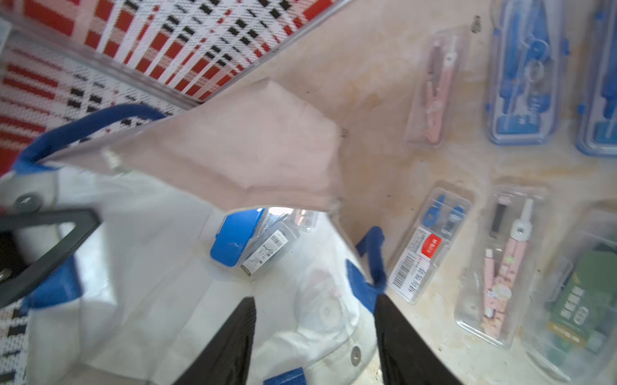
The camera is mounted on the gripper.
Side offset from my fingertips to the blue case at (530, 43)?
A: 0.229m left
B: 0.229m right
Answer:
B: 0.229m right
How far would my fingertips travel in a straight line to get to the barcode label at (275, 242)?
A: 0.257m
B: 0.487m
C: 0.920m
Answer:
A: 0.257m
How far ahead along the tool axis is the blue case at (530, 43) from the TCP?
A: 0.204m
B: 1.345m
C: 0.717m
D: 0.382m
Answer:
A: 0.204m
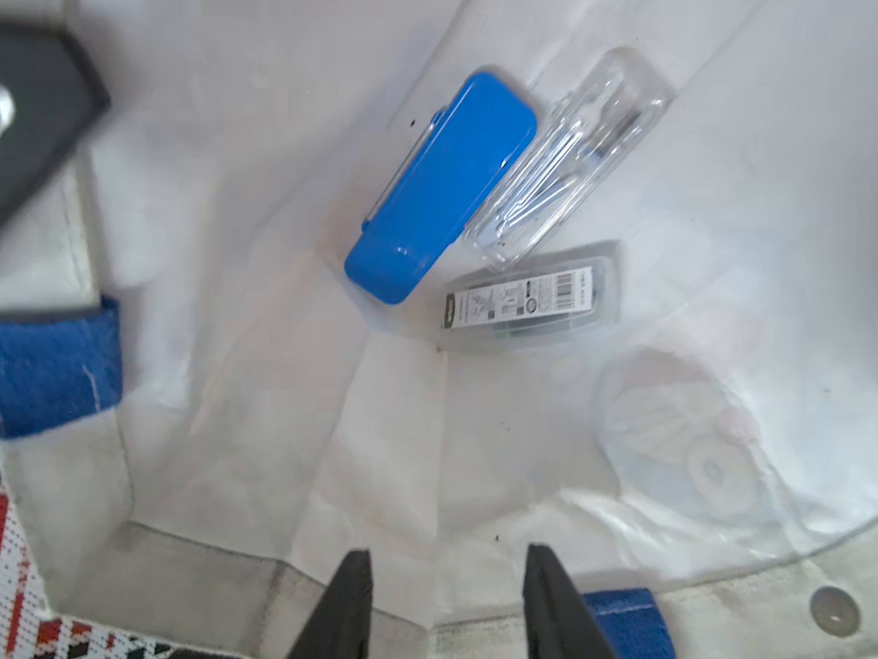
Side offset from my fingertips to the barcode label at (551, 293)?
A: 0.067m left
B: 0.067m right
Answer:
B: 0.067m right
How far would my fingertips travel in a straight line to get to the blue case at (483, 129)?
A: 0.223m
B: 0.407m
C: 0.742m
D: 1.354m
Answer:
A: 0.223m
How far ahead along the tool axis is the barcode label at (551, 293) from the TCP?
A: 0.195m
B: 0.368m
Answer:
A: 0.195m
